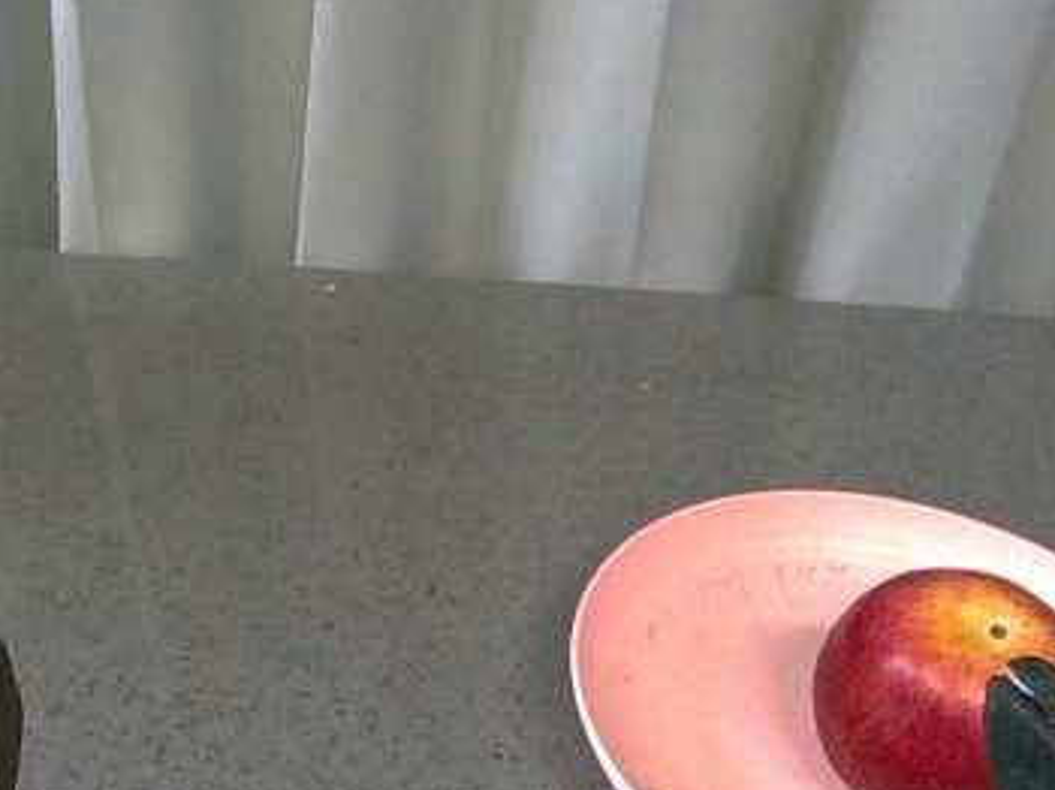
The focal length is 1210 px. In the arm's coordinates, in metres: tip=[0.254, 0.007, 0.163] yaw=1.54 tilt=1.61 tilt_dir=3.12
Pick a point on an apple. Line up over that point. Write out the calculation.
Apple: pixel (926, 688)
Going straight down, the gripper lands: below the picture
Error right in the picture: about 0.158 m
Error up in the picture: about 0.200 m
Picture right, in the arm's axes = (cos(yaw), sin(yaw)) = (cos(1.54), sin(1.54)) = (0.031, 1.000)
Picture up, in the arm's axes = (-sin(yaw), cos(yaw)) = (-1.000, 0.031)
Move = error right * picture right + error up * picture up = 0.158 * (0.031, 1.000) + 0.200 * (-1.000, 0.031) = (-0.195, 0.164) m
Target = tip + move = (0.254, 0.007) + (-0.195, 0.164) = (0.059, 0.171) m
Distance to move = sqrt((-0.195)^2 + 0.164^2) = 0.255 m
Lined up before moving (within 0.02 m)? 0.255 >= 0.02, so no
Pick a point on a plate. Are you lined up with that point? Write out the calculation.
Plate: pixel (715, 698)
Going straight down, the gripper lands: below the picture
Error right in the picture: about 0.118 m
Error up in the picture: about 0.260 m
Picture right, in the arm's axes = (cos(yaw), sin(yaw)) = (cos(1.54), sin(1.54)) = (0.031, 1.000)
Picture up, in the arm's axes = (-sin(yaw), cos(yaw)) = (-1.000, 0.031)
Move = error right * picture right + error up * picture up = 0.118 * (0.031, 1.000) + 0.260 * (-1.000, 0.031) = (-0.256, 0.126) m
Target = tip + move = (0.254, 0.007) + (-0.256, 0.126) = (-0.002, 0.133) m
Distance to move = sqrt((-0.256)^2 + 0.126^2) = 0.285 m
Lined up (within 0.02 m)? 0.285 >= 0.02, so no
